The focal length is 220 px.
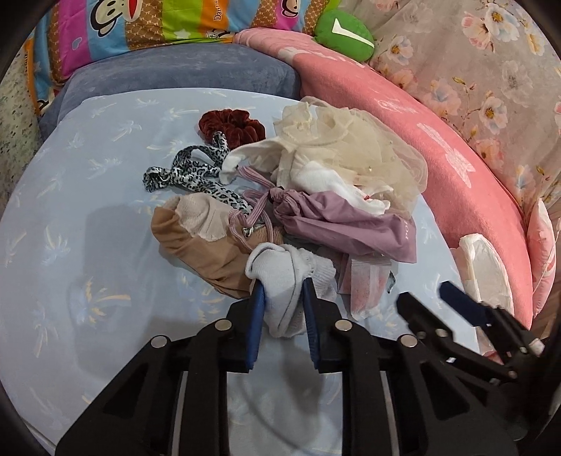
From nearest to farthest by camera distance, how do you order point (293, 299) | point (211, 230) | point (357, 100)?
1. point (293, 299)
2. point (211, 230)
3. point (357, 100)

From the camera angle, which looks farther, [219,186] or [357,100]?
[357,100]

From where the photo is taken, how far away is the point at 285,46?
0.564 meters

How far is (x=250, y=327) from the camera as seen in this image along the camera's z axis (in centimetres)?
8.2

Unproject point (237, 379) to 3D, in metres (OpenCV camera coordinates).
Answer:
(-0.033, 0.102, 0.119)

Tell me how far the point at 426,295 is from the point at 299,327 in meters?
0.176

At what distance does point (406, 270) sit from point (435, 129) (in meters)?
0.613

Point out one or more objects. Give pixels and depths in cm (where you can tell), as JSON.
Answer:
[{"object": "white sock", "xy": [288, 276], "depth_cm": 11.9}, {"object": "blue sheet", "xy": [87, 210]}]

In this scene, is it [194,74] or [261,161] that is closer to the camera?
[261,161]

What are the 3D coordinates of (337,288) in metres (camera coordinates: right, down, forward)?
(0.046, 0.052, 0.182)

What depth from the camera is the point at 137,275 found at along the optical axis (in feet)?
0.442

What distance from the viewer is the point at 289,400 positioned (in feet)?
0.388

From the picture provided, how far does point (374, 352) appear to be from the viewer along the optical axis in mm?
62

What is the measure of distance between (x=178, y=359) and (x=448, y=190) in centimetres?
53.1

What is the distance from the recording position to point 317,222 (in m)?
0.155

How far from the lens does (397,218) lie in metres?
0.157

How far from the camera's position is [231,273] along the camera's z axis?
145mm

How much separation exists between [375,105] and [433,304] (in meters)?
0.465
